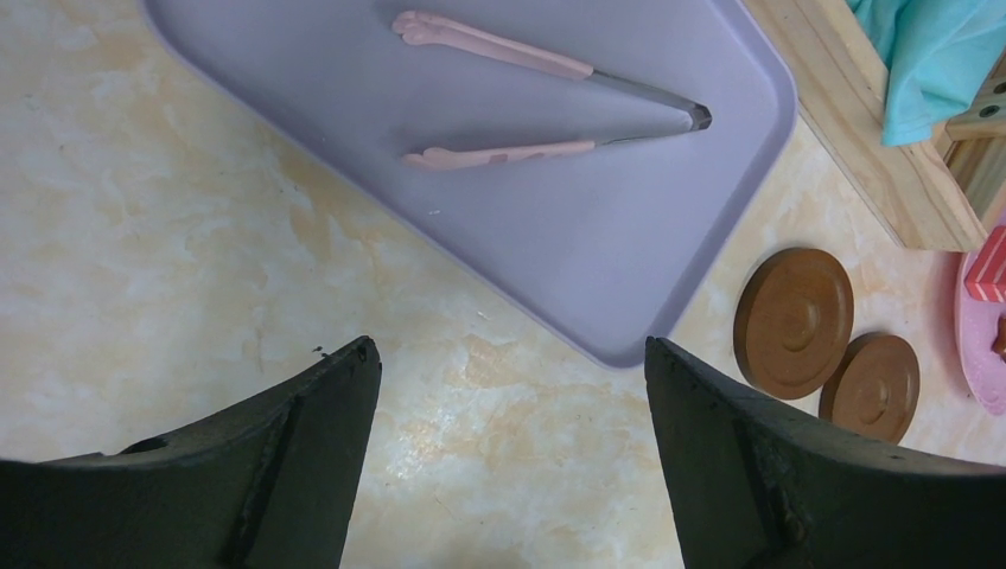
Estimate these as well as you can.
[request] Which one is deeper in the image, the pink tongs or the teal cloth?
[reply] the teal cloth
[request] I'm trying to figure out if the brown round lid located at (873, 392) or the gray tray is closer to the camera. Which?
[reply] the gray tray
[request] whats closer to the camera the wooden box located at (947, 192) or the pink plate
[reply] the wooden box
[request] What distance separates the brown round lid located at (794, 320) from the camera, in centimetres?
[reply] approximately 36 cm
